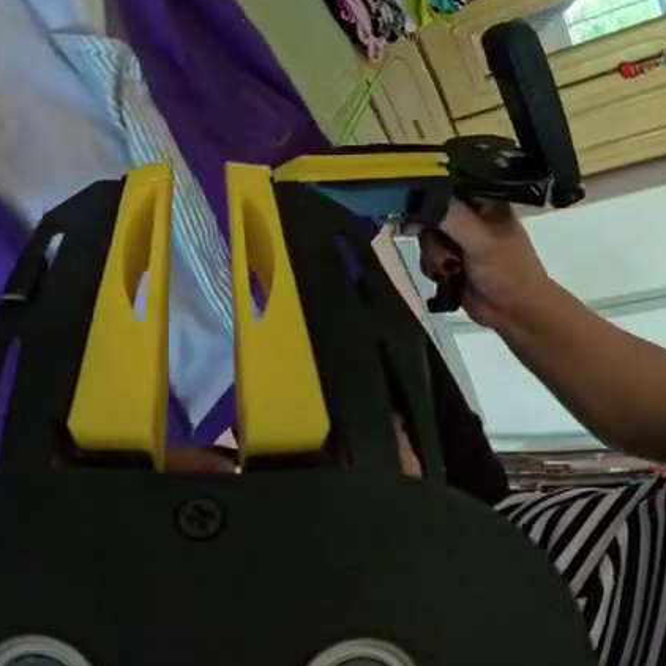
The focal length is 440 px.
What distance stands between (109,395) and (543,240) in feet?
6.922

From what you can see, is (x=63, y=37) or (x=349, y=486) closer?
(x=349, y=486)

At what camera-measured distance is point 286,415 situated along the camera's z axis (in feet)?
0.243

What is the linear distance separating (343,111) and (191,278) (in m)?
0.371

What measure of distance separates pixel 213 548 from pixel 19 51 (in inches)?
12.06

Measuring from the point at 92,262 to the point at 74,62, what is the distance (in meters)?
0.250

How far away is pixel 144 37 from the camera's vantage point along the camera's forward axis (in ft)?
0.862

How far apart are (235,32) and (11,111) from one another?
23.4cm

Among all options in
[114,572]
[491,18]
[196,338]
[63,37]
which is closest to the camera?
[114,572]

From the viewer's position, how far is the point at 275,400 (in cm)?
7.5

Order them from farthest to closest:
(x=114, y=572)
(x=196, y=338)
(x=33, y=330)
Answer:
(x=196, y=338)
(x=33, y=330)
(x=114, y=572)

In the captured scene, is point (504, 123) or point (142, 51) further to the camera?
point (504, 123)

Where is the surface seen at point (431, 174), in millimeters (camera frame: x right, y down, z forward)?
(59, -85, 242)

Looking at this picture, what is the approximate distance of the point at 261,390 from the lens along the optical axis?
0.076 metres

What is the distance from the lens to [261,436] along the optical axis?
0.234ft

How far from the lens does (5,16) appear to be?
178mm

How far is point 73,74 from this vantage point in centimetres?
22.7

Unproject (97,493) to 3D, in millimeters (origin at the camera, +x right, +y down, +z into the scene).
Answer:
(-29, 23, 54)

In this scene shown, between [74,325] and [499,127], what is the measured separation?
1870 millimetres

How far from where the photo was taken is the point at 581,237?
1.851 metres

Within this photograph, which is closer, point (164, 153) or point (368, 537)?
point (368, 537)

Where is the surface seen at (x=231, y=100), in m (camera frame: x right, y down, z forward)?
(-0.082, -0.198, 0.337)

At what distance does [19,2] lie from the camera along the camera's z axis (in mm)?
183
